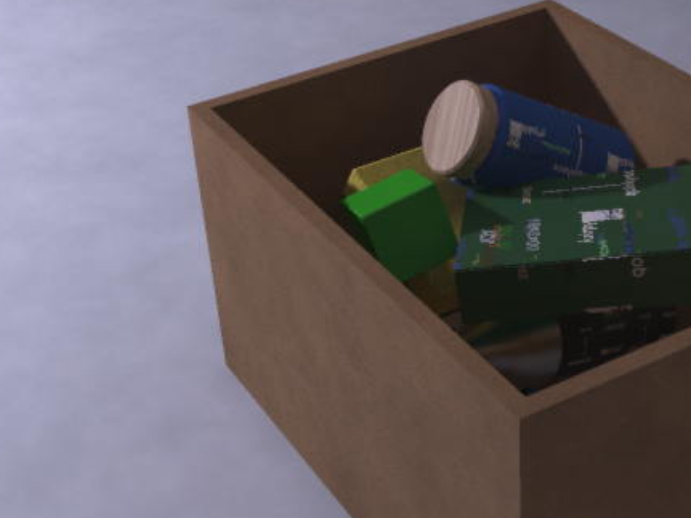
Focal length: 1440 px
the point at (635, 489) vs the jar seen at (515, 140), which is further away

the jar seen at (515, 140)

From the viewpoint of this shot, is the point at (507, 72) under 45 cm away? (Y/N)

N

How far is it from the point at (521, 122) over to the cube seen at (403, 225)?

approx. 11 cm

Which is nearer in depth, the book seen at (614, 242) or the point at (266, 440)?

the book seen at (614, 242)

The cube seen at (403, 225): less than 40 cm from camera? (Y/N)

N

